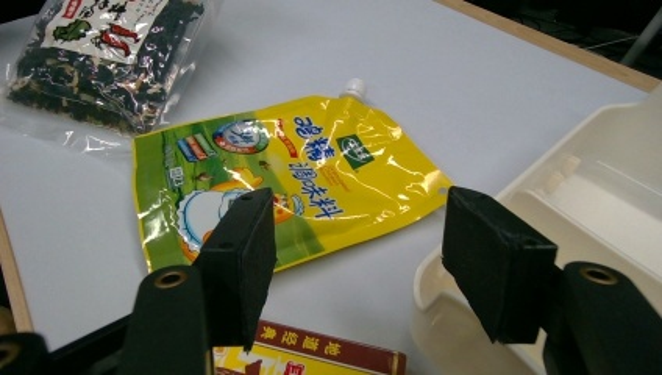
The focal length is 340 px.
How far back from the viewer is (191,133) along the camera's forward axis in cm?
26.4

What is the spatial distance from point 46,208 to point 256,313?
252mm

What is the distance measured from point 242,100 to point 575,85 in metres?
0.326

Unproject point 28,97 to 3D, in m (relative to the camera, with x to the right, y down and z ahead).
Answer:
(-0.275, -0.082, 0.307)

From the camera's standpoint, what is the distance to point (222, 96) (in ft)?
1.064

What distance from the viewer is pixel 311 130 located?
0.279 m

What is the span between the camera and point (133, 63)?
30.2 cm

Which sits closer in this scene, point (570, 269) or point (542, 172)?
point (570, 269)

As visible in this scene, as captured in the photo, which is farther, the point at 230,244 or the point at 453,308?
the point at 453,308

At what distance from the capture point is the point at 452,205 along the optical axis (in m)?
0.093

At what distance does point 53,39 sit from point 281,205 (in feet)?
0.908

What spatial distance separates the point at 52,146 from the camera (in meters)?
0.283

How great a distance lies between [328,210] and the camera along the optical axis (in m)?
0.226

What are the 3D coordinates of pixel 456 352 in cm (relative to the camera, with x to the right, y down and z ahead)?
(5.3, 6.9, 14.1)

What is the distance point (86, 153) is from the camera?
27.7 centimetres

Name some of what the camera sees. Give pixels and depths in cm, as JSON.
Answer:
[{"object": "cream container", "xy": [594, 194], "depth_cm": 24.7}, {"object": "yellow pouch", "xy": [297, 171], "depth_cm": 25.2}]

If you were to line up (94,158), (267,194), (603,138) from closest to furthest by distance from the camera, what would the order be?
(267,194), (603,138), (94,158)
